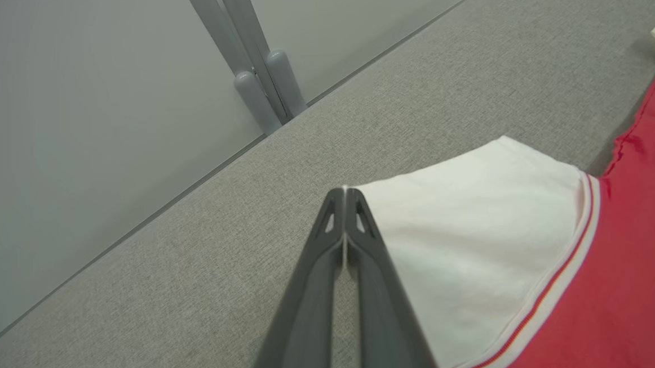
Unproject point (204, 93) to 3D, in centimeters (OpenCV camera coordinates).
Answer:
(-20.6, -15.3, 46.2)

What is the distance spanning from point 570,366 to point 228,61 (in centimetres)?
51.9

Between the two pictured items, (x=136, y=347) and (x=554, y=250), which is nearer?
(x=554, y=250)

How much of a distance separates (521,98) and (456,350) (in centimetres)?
21.3

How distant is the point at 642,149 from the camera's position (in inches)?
7.26

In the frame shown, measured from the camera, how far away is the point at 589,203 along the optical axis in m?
0.174

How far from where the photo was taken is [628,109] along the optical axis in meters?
0.213

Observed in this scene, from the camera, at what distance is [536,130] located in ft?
0.706

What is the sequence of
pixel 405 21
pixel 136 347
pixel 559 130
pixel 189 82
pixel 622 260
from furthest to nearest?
pixel 405 21, pixel 189 82, pixel 559 130, pixel 136 347, pixel 622 260

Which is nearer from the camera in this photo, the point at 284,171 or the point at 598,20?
the point at 284,171

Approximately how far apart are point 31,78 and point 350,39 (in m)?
0.498

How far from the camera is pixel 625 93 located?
0.724 feet

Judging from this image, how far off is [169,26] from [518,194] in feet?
1.452

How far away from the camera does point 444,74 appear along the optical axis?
0.265 metres

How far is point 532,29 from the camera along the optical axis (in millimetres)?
277

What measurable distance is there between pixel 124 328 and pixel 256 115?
0.444 meters

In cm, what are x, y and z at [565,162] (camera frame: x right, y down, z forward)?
(18.1, -1.7, 19.9)

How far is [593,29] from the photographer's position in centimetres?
26.4

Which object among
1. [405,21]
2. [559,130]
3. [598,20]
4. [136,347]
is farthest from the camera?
[405,21]

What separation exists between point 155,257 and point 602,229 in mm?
322

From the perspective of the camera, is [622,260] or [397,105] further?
[397,105]

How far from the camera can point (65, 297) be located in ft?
0.732

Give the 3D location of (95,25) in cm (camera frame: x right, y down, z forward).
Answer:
(-27.2, -18.7, 31.5)
